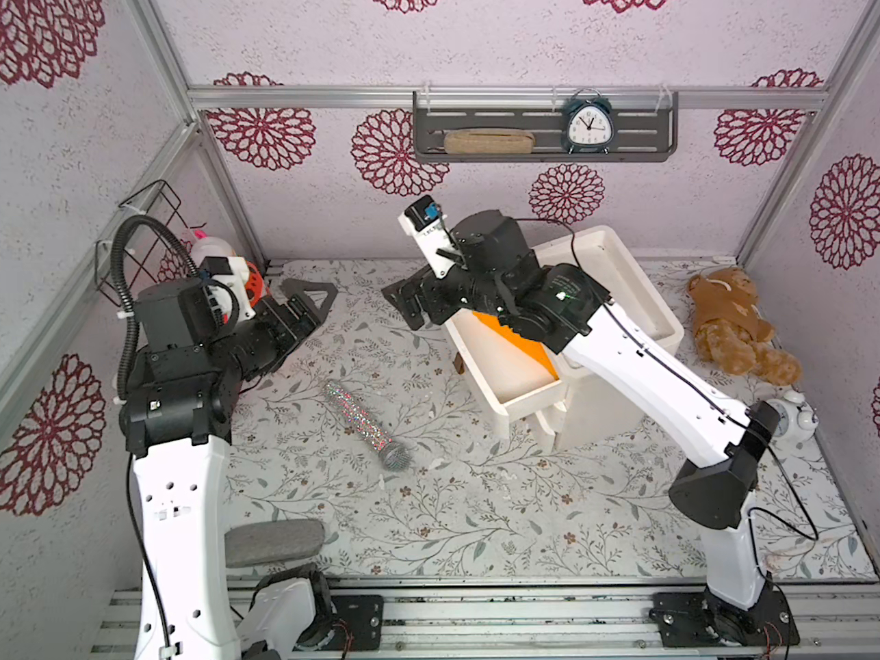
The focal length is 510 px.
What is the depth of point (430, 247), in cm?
60.6
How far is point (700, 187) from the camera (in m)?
1.14
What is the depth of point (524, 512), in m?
0.86
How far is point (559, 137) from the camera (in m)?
0.95
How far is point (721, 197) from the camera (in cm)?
115.0
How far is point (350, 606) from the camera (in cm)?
77.0
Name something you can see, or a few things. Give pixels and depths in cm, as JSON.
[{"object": "glitter silver microphone", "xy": [396, 457], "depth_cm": 87.5}, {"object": "grey oval sponge", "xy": [272, 541], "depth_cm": 79.1}, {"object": "green alarm clock", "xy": [589, 120], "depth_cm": 91.6}, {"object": "brown teddy bear", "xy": [731, 334], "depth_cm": 97.6}]
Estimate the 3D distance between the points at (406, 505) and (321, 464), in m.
0.18
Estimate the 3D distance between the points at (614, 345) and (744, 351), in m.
0.55
